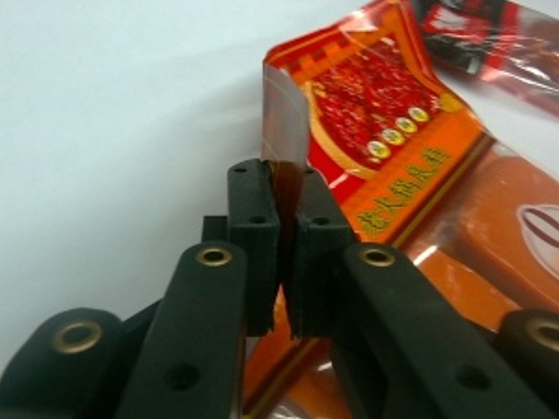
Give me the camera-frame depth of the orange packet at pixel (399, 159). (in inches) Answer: 6.3 in
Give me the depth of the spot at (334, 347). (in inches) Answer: 3.3 in
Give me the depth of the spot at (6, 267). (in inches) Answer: 4.3 in
